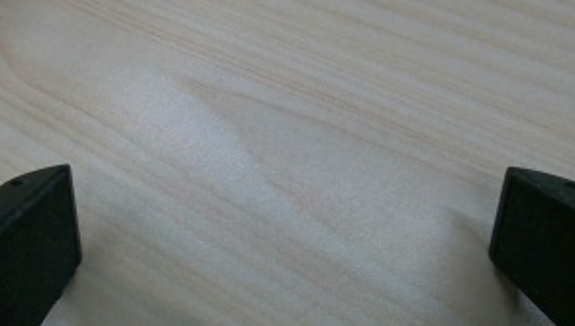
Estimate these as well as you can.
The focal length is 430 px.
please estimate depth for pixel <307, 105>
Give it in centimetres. Seen from the camera, pixel <307, 105> lies at a depth of 12.0 cm.
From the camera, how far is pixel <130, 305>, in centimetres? Relative to the camera, pixel <130, 305> sits at a depth of 9.4 cm.
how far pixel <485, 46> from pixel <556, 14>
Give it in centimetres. The vector from pixel <485, 46> to pixel <556, 14> has a length of 2.8 cm.
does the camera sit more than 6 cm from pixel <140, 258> yes
